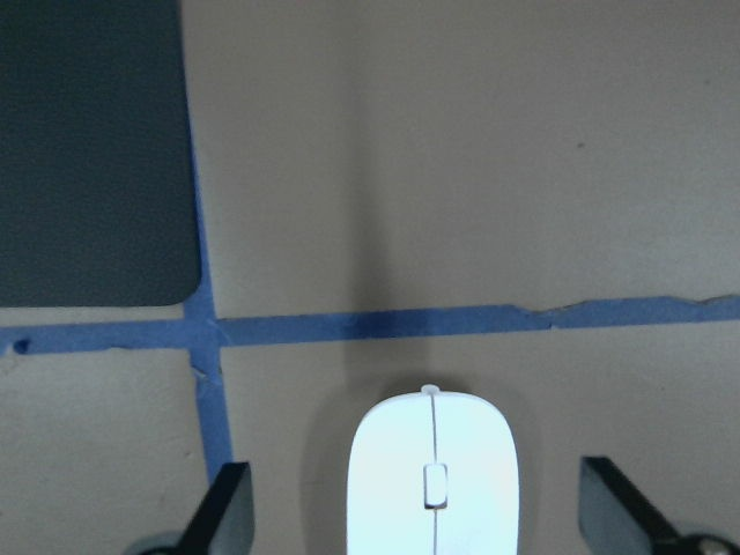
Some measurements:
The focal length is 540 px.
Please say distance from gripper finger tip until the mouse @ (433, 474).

14 millimetres.

